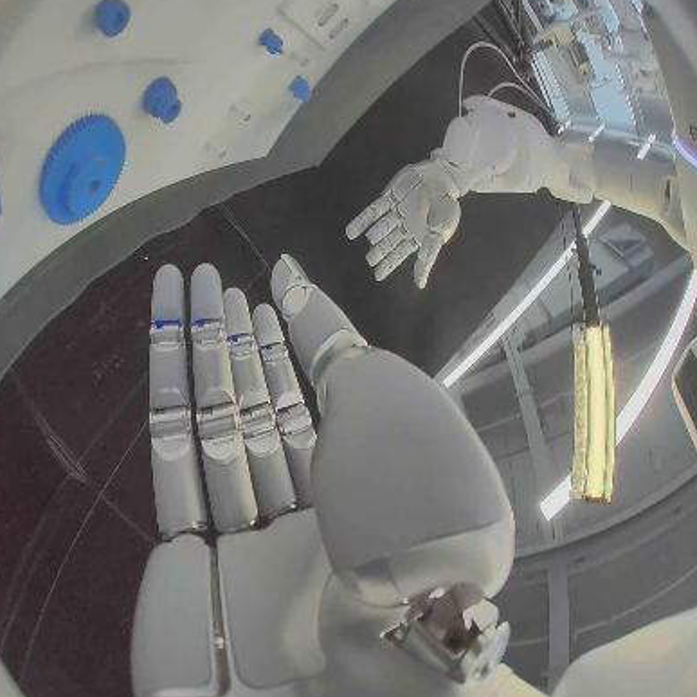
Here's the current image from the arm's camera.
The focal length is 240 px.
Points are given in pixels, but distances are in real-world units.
The direct distance between pixel (181,125) and pixel (496,260) works out to 1425mm.
Pixel (496,260) has a depth from the camera of 1173mm.
Measured from the camera, the farther of pixel (487,226) and pixel (181,125) is pixel (487,226).
The actual distance between pixel (418,308) and pixel (135,238) is close to 1169mm.
The photo places pixel (135,238) at a depth of 195mm.
